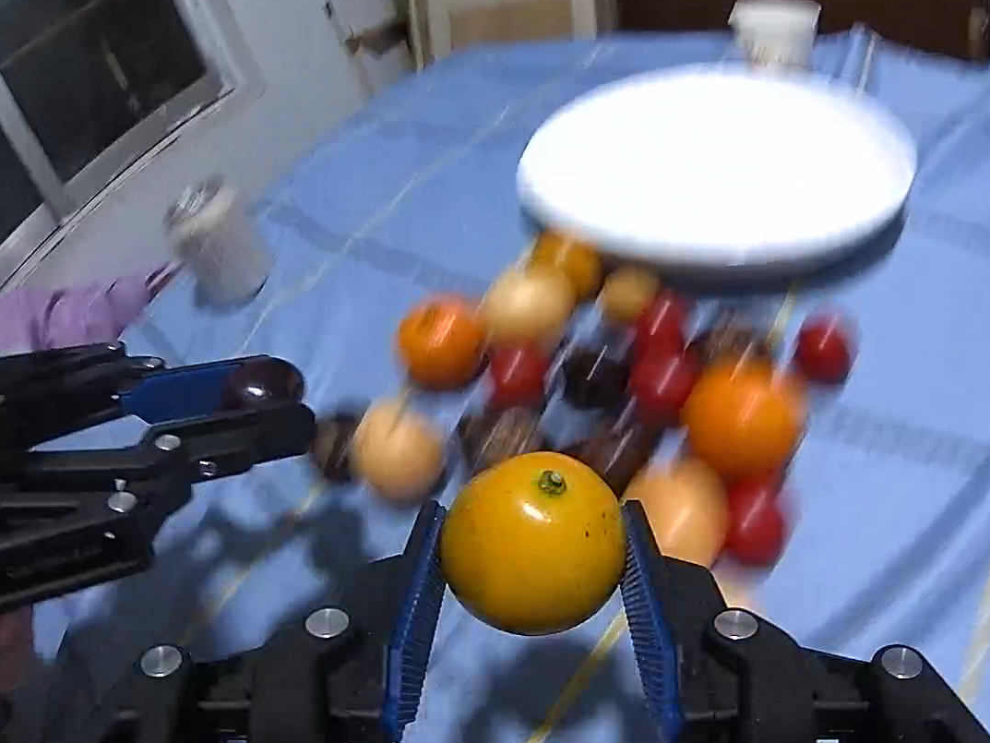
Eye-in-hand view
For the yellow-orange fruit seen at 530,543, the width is 37 mm.
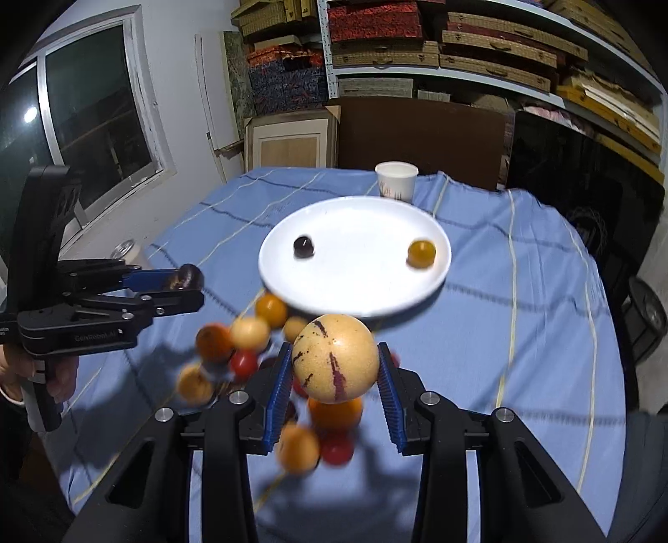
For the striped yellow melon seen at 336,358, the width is 37 mm.
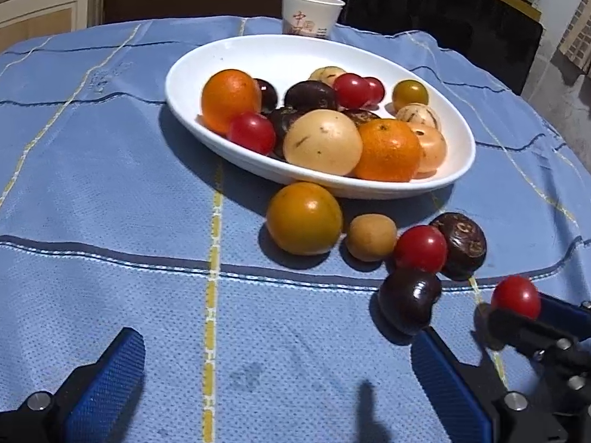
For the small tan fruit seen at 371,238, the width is 28 mm.
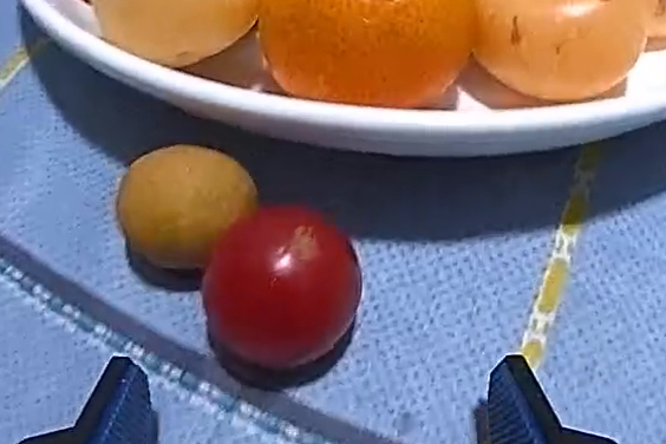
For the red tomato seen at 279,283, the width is 28 mm.
